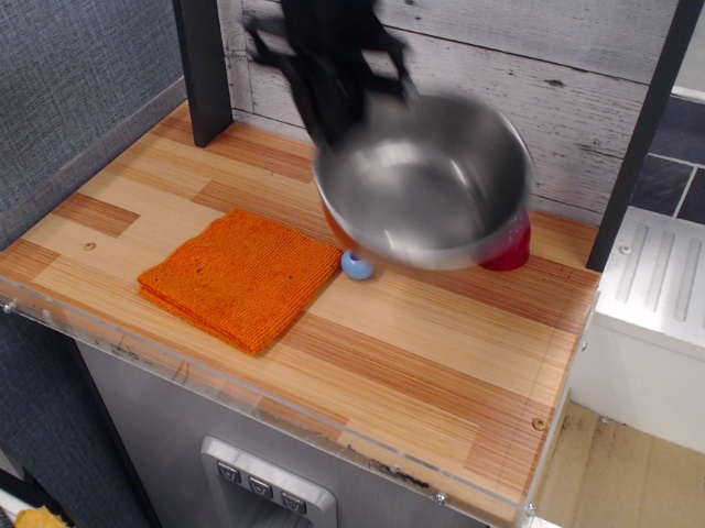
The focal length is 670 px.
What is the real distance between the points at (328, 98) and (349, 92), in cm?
1.1
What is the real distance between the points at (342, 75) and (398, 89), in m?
0.030
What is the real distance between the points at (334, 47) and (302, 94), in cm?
4.0
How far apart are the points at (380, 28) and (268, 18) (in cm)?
6.6
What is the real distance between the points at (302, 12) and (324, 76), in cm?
3.3
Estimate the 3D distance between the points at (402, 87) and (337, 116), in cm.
4.2
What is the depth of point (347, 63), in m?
0.334
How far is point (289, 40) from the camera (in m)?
0.336
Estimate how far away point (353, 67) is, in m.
0.339
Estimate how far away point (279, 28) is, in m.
0.345
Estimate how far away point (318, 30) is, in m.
0.319
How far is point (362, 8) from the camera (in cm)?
33.8
